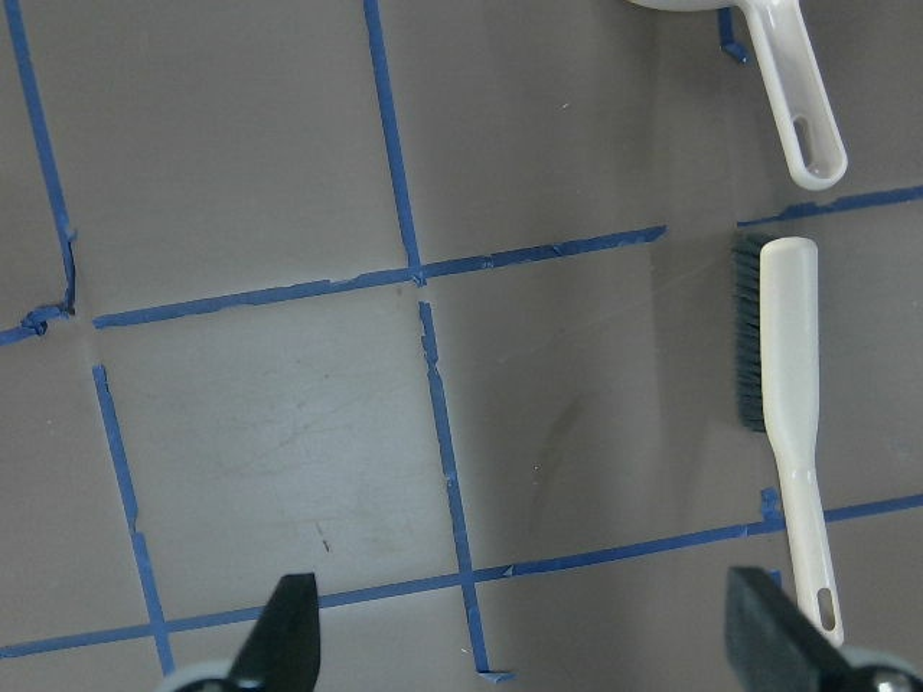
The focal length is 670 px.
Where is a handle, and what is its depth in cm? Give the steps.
Location: (812, 144)
Endpoints: (768, 98), (821, 82)
Apparent size = sqrt((821 - 768)^2 + (98 - 82)^2) = 55 px
Real size: about 3.3 cm
Depth = focal length * real size / apparent size = 670 * 3.3 / 55 = 40.2 cm
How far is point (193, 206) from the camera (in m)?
0.47
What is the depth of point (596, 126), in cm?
47.6
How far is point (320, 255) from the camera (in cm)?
48.0
